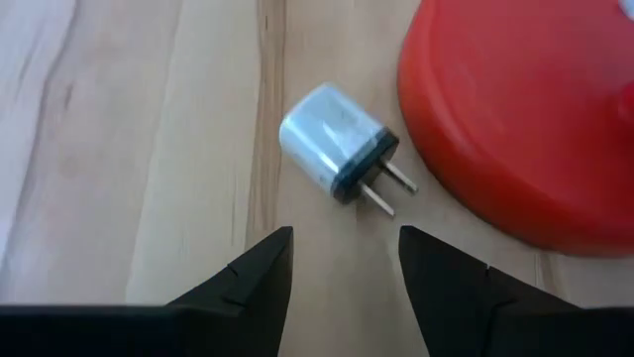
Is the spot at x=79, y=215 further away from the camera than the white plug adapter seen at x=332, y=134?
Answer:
Yes
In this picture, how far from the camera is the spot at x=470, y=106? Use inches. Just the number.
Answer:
4.4
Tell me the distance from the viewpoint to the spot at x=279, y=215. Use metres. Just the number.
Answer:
0.127
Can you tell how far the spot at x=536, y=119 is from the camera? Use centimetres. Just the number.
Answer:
11.0
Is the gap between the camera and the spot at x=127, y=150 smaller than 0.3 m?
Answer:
Yes
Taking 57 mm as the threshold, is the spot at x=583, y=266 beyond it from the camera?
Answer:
Yes
